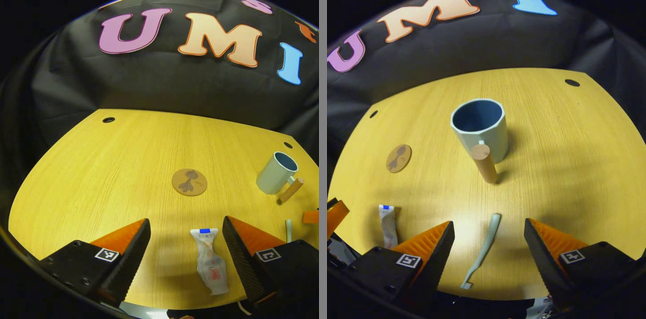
Report the depth value at point column 252, row 192. (in m) A rough figure will do.
Answer:
~0.27 m
The yellow desktop located at column 125, row 169 is how far from the camera (m)? A rough figure will do.
Answer:
~0.34 m
Which is at less depth: the white toothpaste tube located at column 208, row 261 or the cup located at column 276, row 172?
Answer:
The white toothpaste tube
is point column 251, row 247 nearer to camera compared to point column 195, row 196
Write 1 for yes and 0 for no.
Answer:
1
